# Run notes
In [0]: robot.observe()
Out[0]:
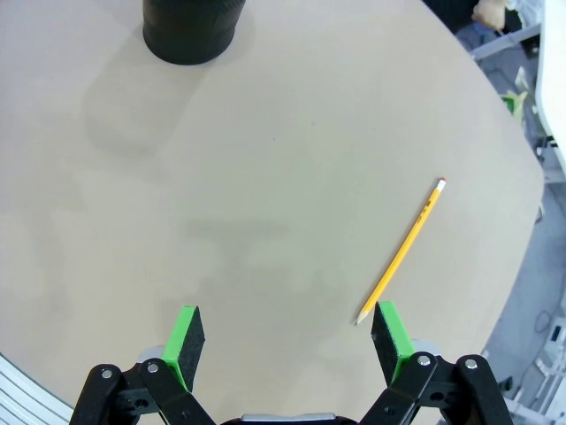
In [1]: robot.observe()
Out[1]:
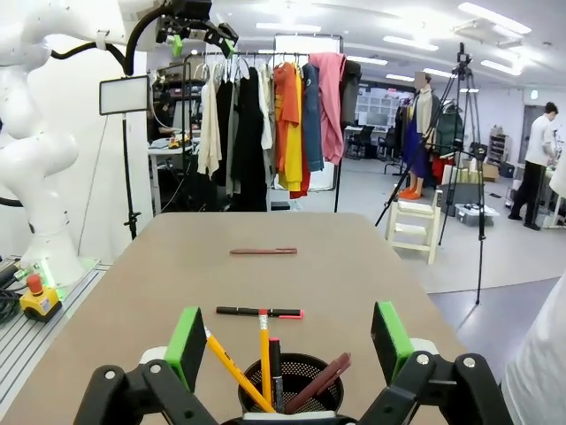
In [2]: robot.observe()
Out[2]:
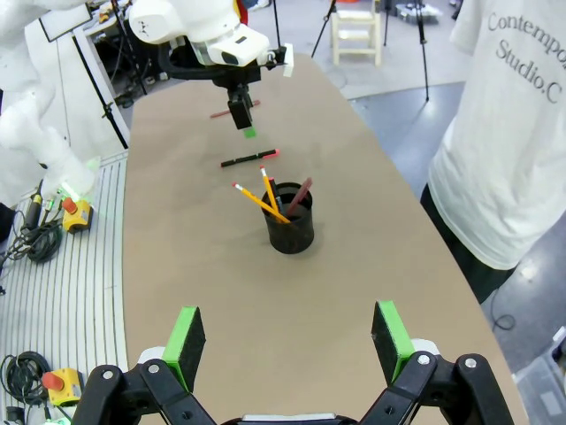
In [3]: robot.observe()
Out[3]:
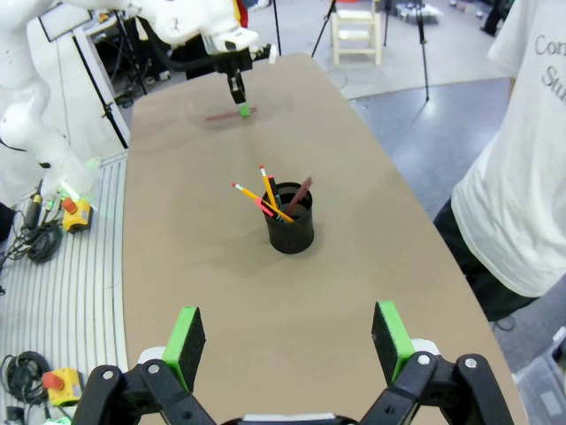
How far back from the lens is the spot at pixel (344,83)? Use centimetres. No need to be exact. 246 centimetres
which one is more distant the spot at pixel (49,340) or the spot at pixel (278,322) the spot at pixel (49,340)
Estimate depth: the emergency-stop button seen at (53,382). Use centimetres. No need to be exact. 49 centimetres
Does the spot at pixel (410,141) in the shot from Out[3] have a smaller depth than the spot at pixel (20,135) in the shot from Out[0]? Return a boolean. false
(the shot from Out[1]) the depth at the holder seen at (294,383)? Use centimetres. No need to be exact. 27 centimetres
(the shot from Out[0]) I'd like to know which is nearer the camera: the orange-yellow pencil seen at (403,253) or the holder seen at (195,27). the holder
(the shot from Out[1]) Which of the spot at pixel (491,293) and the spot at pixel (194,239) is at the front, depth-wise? the spot at pixel (194,239)
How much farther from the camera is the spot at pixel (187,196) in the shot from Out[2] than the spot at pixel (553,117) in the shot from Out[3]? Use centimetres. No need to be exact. 33 centimetres
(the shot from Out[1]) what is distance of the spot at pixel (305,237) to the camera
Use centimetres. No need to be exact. 75 centimetres
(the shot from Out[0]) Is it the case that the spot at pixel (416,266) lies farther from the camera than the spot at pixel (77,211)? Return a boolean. true
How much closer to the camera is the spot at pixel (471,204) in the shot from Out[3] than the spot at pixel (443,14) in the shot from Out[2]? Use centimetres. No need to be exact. 278 centimetres
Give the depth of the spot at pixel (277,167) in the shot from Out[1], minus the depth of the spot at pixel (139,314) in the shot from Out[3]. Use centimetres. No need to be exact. 136 centimetres
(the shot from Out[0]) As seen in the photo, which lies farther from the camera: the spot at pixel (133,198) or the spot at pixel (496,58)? the spot at pixel (496,58)
